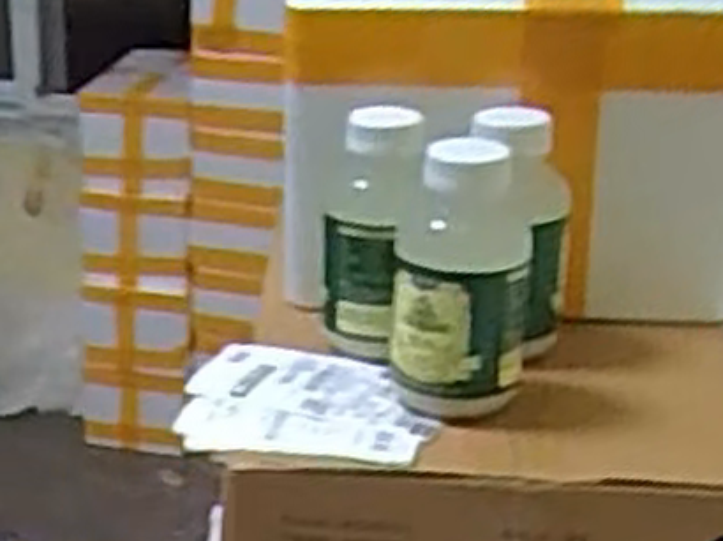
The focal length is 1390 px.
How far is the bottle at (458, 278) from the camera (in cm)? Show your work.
Opposite edges: (471, 136), (451, 420)
Physical size ≈ 13.8 cm
Size in pixels = √((471 - 451)² + (420 - 136)²) = 285 px
Distance = focal length · physical size / size in pixels = 1390 · 13.8 / 285 = 67.3 cm
